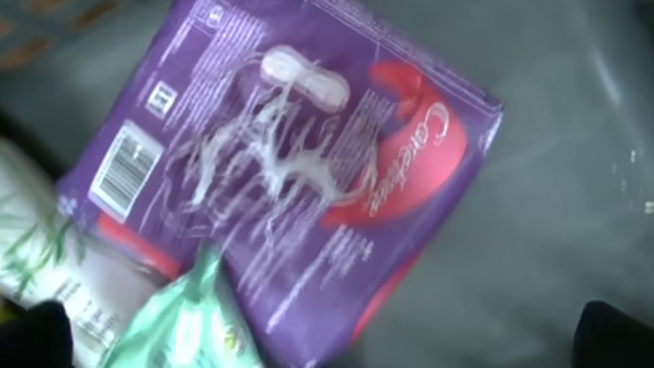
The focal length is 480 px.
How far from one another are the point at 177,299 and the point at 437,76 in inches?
4.58

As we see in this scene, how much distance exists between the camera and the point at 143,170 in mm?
172

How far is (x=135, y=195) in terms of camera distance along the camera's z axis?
175mm

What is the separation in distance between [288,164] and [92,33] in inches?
4.60

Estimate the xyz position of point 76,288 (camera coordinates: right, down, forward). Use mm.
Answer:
(-105, 44, 198)

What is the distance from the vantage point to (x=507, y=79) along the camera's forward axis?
0.210 m

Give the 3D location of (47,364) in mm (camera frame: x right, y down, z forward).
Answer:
(-50, 32, 85)

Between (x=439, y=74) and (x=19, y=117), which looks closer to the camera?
(x=439, y=74)

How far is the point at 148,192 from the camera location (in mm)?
173

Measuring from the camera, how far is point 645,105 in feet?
0.681

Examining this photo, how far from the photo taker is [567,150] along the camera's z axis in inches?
8.35

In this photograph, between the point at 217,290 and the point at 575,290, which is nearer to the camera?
the point at 217,290

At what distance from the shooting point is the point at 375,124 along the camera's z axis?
0.156 m

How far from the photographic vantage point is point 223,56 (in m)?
0.162

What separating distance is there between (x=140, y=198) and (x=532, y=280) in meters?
0.171

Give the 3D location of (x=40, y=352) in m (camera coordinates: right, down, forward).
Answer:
(-0.050, 0.029, 0.083)

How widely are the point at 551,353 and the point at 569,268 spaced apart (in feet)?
0.131

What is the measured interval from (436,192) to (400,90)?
3.5 centimetres

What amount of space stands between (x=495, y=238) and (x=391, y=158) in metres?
0.089

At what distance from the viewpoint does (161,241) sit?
0.576 feet

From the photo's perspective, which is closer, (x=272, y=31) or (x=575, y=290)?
(x=272, y=31)
